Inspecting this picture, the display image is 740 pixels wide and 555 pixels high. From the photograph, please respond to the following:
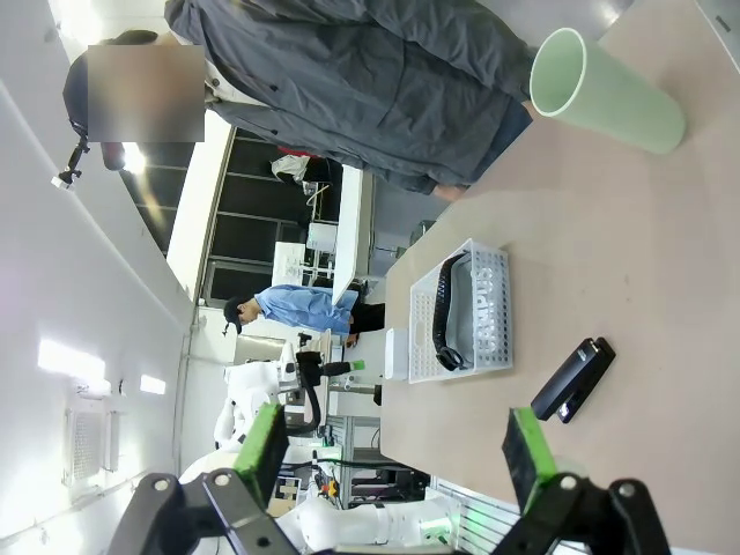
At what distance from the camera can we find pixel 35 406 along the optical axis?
6.156ft

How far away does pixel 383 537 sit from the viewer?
93.1 centimetres

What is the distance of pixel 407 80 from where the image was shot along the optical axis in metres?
0.665

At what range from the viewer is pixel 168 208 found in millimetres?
5832

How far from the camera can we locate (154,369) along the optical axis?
430.9cm

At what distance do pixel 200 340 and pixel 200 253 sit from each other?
4.317ft

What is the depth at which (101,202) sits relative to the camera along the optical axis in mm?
2790

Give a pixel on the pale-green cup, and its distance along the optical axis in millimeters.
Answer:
(607, 93), 286 millimeters

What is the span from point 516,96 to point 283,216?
6.680m

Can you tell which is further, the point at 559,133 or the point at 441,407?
the point at 441,407

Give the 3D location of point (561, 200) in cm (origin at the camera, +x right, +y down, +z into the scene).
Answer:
(26.5, -12.0, 53.4)

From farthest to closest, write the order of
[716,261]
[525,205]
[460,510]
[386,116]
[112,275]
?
[112,275] > [460,510] > [386,116] > [525,205] > [716,261]

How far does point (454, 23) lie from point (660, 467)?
2.119 ft

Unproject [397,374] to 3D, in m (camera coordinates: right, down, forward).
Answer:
(0.069, 0.232, 1.091)

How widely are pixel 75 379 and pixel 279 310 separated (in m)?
1.679

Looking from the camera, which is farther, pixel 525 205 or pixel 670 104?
pixel 525 205

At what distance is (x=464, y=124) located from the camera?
733mm

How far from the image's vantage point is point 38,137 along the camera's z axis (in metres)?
1.813
